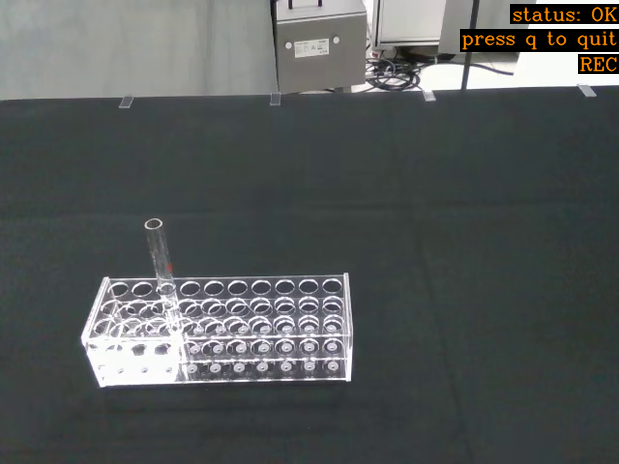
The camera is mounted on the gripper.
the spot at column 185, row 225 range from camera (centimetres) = 78.4
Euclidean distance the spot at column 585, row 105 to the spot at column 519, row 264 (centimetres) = 45.8
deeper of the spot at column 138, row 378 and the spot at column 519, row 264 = spot at column 519, row 264
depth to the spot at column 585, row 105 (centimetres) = 103.4
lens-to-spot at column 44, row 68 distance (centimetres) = 171.0
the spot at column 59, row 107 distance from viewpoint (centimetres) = 102.8
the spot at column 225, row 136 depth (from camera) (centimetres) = 95.7
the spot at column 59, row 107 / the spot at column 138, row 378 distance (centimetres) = 62.3
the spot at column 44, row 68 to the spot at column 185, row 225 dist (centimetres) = 119.8
